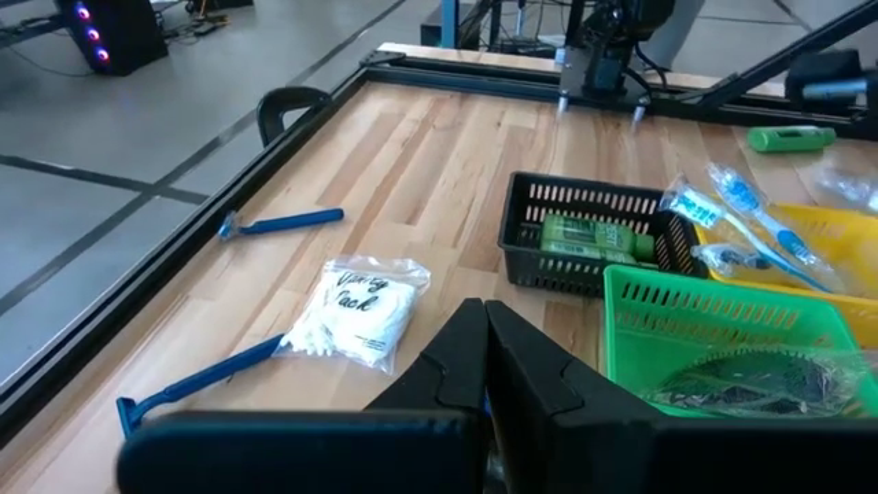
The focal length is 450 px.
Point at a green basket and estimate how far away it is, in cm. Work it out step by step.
Pixel: (678, 316)
Opposite edges: (605, 329), (845, 324)
Size in pixels = √((845 - 605)² + (329 - 324)²) = 240 px
True size ≈ 16.0 cm
Depth = focal length · true size / size in pixels = 450 · 16.0 / 240 = 30.0 cm
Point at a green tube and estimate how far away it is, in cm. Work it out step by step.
Pixel: (605, 235)
Opposite edges: (544, 225), (653, 247)
Size in pixels = √((653 - 544)² + (247 - 225)²) = 111 px
True size ≈ 9.8 cm
Depth = focal length · true size / size in pixels = 450 · 9.8 / 111 = 39.7 cm
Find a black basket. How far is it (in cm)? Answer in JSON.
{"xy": [543, 194], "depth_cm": 42.6}
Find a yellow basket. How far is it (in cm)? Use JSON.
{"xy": [840, 232], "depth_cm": 38.2}
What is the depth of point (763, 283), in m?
0.34
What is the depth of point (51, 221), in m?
1.79
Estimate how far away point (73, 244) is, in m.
1.69
